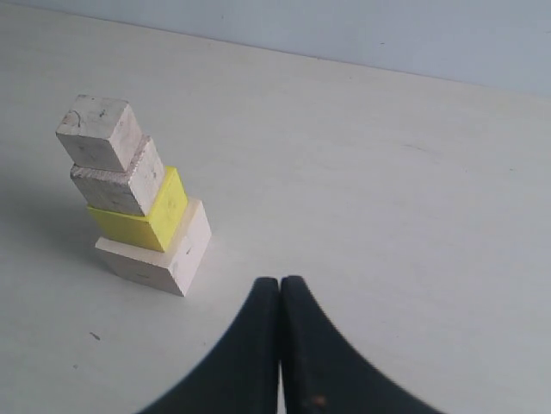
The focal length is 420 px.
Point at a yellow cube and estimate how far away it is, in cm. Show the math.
Position in the image: (150, 232)
Edge pixels: (108, 237), (186, 198)
Size in the image = √((186 − 108)² + (237 − 198)²) = 87 px
Actual size ≈ 8.2 cm
Distance = focal length × actual size ÷ size in the image = 420 × 8.2 ÷ 87 = 39.6 cm
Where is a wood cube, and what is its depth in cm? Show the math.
Position in the image: (98, 131)
Edge pixels: (94, 167), (103, 97)
Size in the image = √((103 − 94)² + (167 − 97)²) = 71 px
Actual size ≈ 5.3 cm
Distance = focal length × actual size ÷ size in the image = 420 × 5.3 ÷ 71 = 31.4 cm
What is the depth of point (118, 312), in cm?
46.4
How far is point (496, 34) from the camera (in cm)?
56.4
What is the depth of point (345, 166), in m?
0.56
